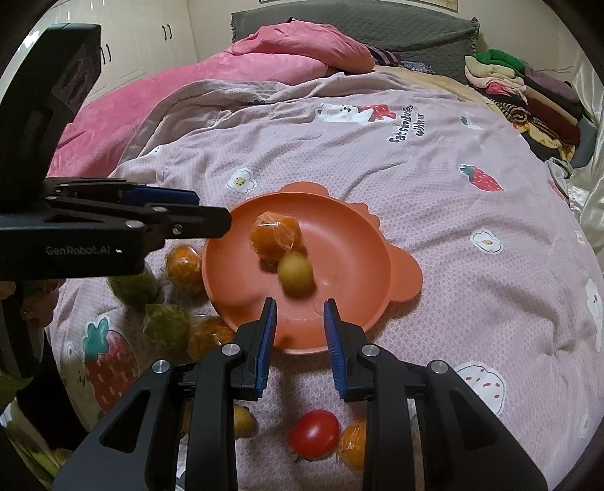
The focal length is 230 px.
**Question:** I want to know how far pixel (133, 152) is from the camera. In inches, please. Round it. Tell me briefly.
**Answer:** The depth of pixel (133, 152) is 13 in.

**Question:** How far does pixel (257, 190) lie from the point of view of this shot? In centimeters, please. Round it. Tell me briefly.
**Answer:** The camera sees pixel (257, 190) at a depth of 24 cm.

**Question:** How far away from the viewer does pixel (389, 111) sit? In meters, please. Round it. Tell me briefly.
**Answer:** Pixel (389, 111) appears at a camera distance of 0.40 m.

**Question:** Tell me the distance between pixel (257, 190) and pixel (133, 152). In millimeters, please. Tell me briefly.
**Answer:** The direct distance between pixel (257, 190) and pixel (133, 152) works out to 293 mm.

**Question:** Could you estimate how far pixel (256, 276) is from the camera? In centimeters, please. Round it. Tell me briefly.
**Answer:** Relative to the camera, pixel (256, 276) sits at a depth of 18 cm.

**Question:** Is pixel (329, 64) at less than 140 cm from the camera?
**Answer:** Yep

